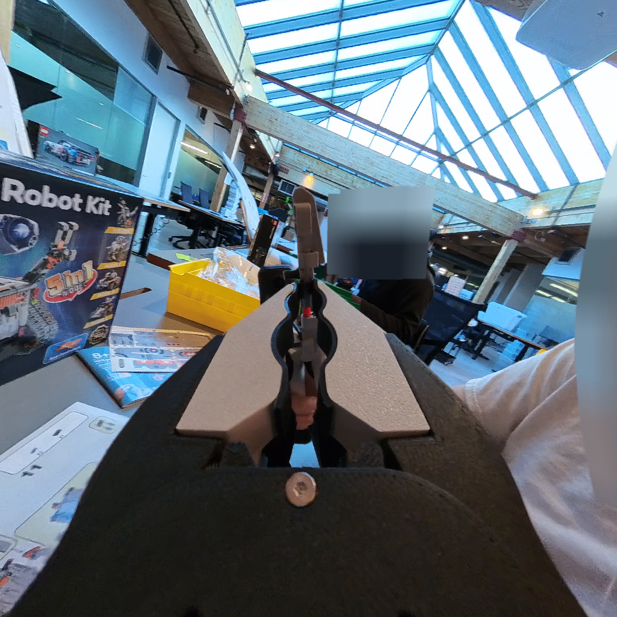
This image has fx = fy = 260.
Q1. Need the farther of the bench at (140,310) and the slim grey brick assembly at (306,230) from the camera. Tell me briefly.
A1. The bench, by depth.

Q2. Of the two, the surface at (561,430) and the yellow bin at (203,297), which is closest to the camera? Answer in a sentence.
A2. Pretty sure it's the surface at (561,430).

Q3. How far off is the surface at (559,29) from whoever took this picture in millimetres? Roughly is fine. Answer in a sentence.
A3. It's about 1512 mm away.

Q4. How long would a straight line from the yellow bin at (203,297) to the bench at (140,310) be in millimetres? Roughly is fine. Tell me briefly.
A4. Roughly 126 mm in a straight line.

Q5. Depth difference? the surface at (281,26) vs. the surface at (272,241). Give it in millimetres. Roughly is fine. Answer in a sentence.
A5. That's about 3509 mm.

